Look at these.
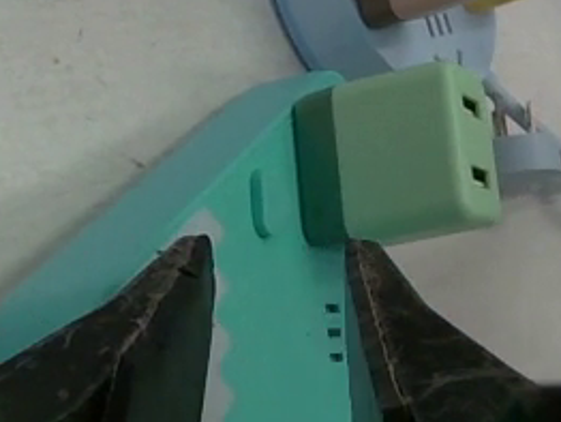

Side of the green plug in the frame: right.
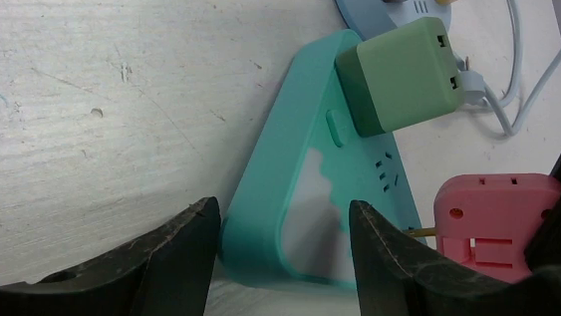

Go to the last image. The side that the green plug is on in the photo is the right.
